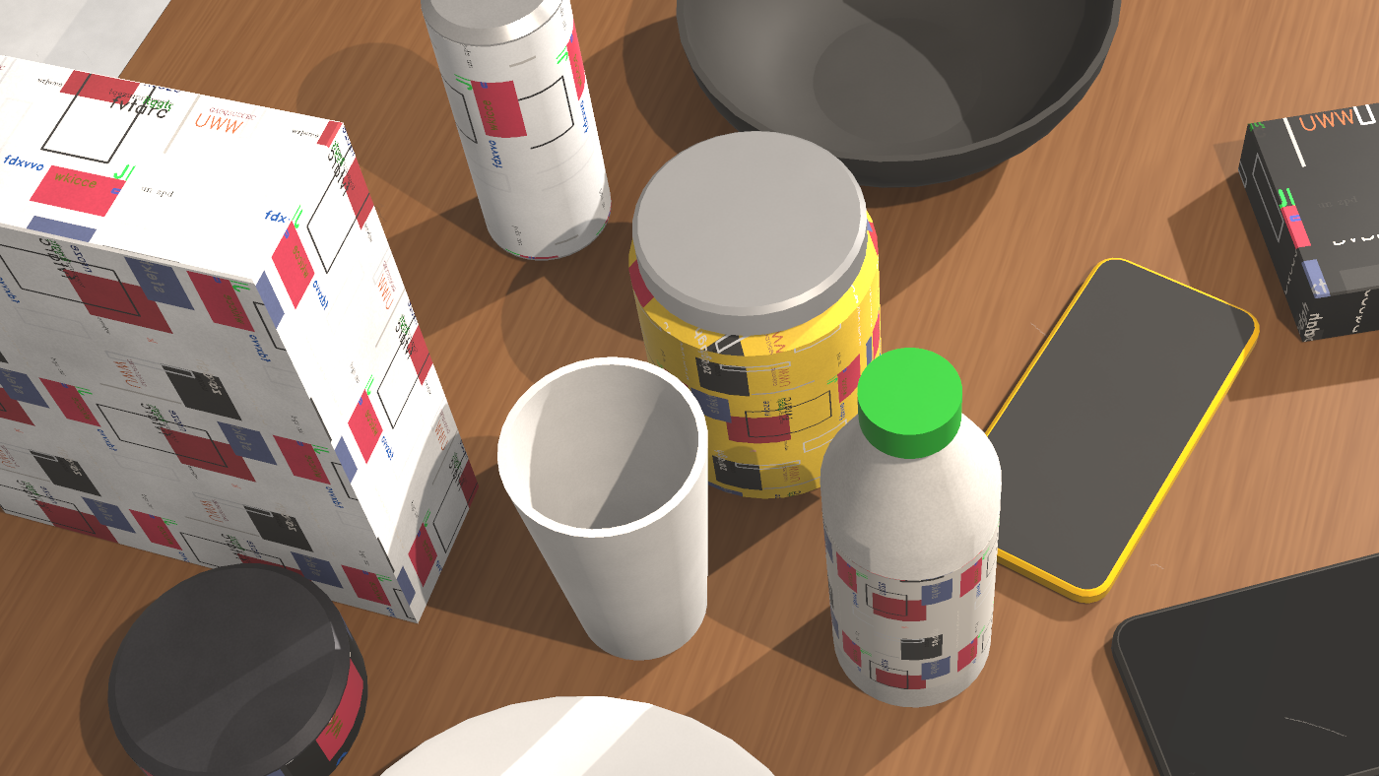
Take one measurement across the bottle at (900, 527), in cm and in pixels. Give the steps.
True size ≈ 5.3 cm
Endpoints: (823, 527), (998, 527)
Size in the image = 998 − 823 = 175 px
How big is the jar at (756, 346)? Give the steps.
True size ≈ 13.6 cm
Endpoints: (750, 131), (761, 497)
Size in the image = √((761 − 750)² + (497 − 131)²) = 366 px
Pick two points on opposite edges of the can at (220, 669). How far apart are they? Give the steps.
True size ≈ 8.7 cm
Endpoints: (111, 669), (364, 669)
Size in the image = 364 − 111 = 253 px
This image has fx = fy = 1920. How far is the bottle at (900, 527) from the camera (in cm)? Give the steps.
Distance from the camera = focal length × true size ÷ size in the image = 1920 × 5.3 ÷ 175 = 58.1 cm
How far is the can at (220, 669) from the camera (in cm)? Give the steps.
Distance from the camera = focal length × true size ÷ size in the image = 1920 × 8.7 ÷ 253 = 66.0 cm
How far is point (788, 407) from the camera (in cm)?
66.1
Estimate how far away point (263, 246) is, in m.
0.535
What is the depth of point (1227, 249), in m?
0.759
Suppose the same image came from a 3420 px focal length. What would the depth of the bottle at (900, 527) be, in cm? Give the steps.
Distance from the camera = focal length × true size ÷ size in the image = 3420 × 5.3 ÷ 175 = 103.6 cm
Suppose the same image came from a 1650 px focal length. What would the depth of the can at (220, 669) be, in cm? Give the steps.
Distance from the camera = focal length × true size ÷ size in the image = 1650 × 8.7 ÷ 253 = 56.7 cm
